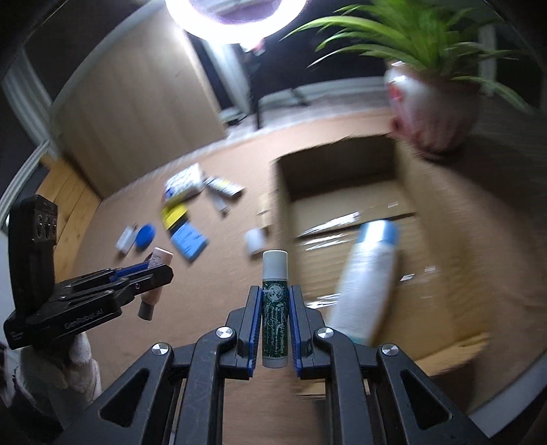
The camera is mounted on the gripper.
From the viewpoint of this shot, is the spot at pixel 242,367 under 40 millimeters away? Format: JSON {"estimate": false}
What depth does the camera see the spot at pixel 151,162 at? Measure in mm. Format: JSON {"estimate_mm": 510}
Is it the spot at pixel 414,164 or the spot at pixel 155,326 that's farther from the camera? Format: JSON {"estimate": "spot at pixel 155,326"}
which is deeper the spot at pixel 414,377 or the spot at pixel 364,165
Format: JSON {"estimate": "spot at pixel 364,165"}
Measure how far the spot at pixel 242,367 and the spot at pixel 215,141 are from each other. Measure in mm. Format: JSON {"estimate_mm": 522}
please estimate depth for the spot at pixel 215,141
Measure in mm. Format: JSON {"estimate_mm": 479}
